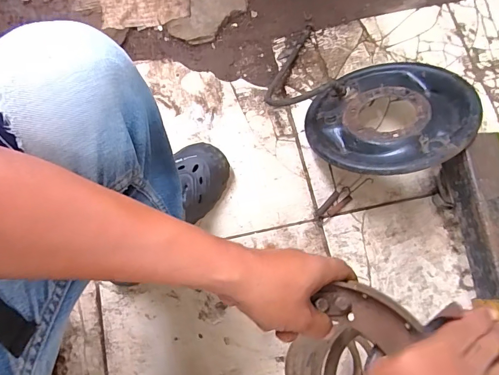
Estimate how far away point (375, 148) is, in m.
0.644
